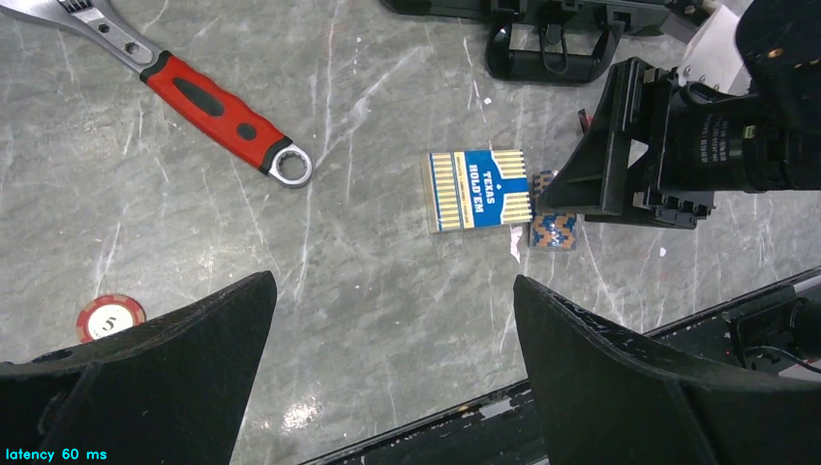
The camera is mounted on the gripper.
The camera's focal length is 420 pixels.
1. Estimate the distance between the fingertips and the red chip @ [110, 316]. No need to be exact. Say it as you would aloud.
Twenty-four centimetres
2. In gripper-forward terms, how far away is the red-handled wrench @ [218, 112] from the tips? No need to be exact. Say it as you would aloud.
Eighteen centimetres
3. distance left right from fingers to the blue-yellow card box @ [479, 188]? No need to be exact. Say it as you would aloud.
Right by six centimetres
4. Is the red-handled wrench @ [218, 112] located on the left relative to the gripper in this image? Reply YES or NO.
YES
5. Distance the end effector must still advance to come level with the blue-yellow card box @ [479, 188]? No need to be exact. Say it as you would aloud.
Seventeen centimetres
